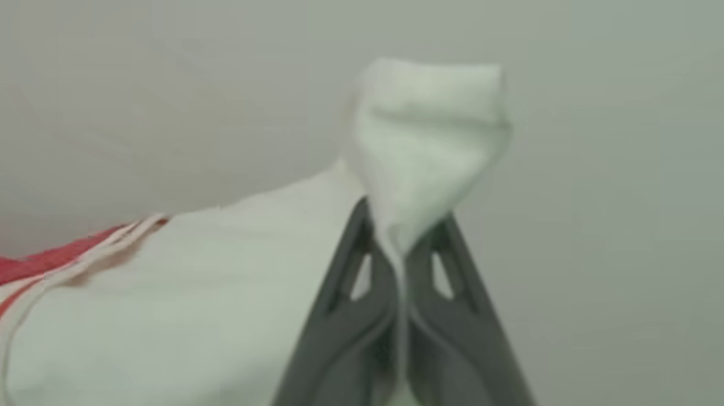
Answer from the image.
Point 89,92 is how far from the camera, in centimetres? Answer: 27.8
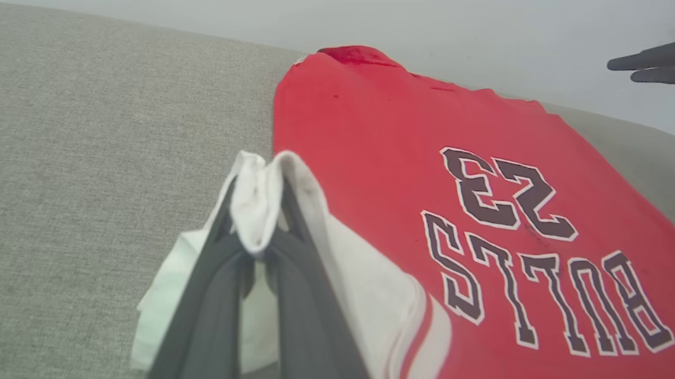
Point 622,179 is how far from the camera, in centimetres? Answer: 38.5
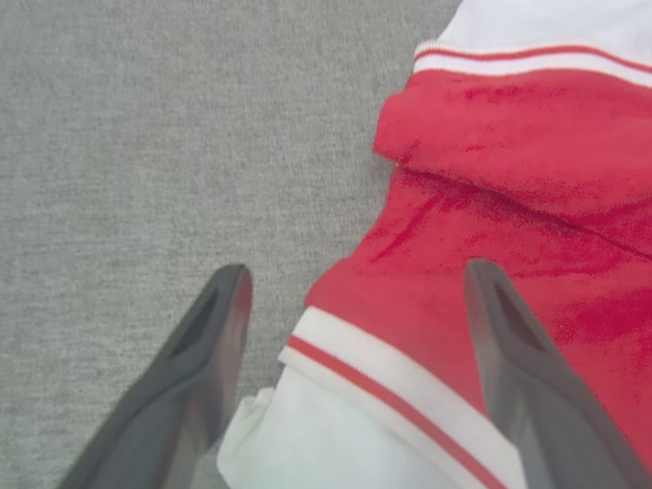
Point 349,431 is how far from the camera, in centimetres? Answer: 14.8
